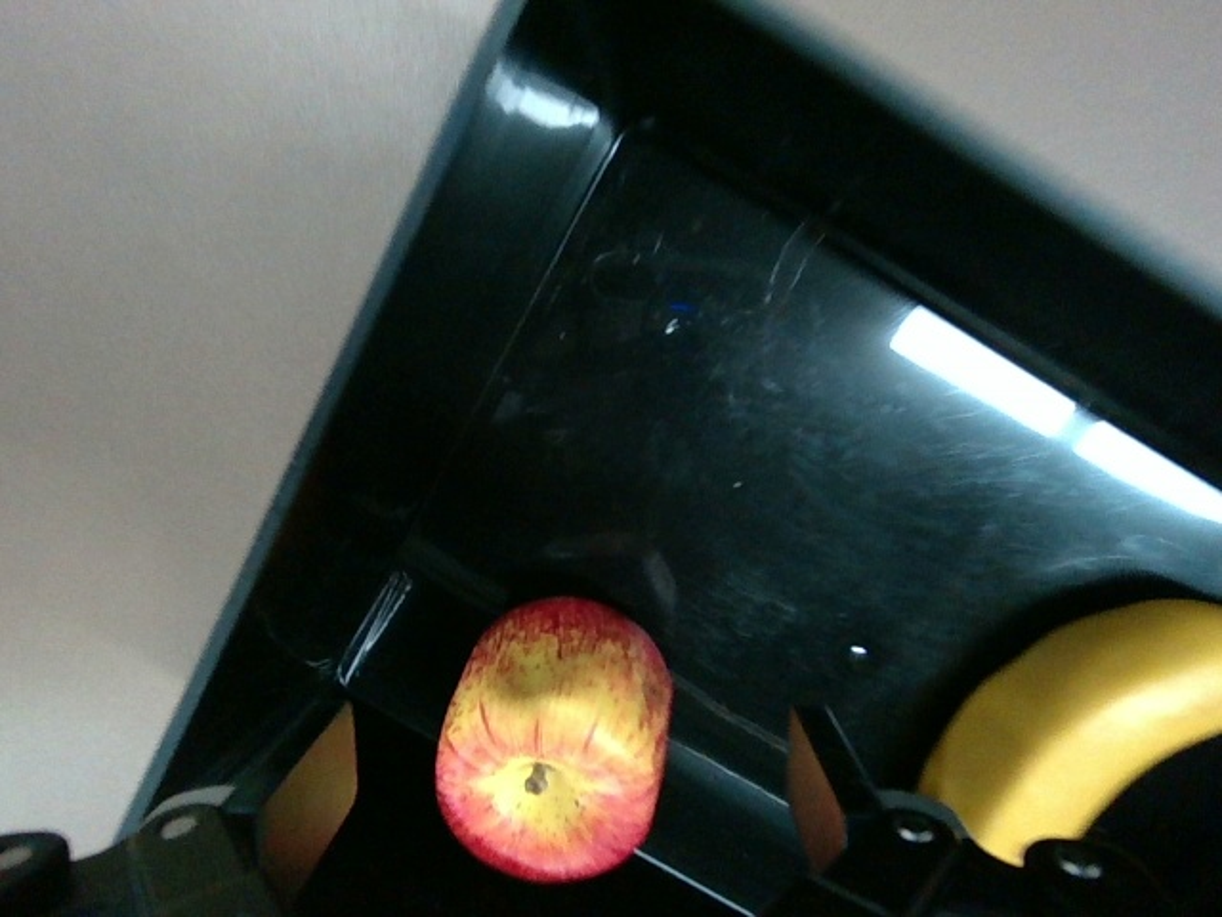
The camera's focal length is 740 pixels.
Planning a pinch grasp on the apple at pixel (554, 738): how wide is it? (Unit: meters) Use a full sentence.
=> A grasp on the apple at pixel (554, 738) requires a jaw opening of about 0.061 m.
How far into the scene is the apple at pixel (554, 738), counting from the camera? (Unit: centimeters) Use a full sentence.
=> Seen from the camera, the apple at pixel (554, 738) lies at a depth of 19.4 cm.
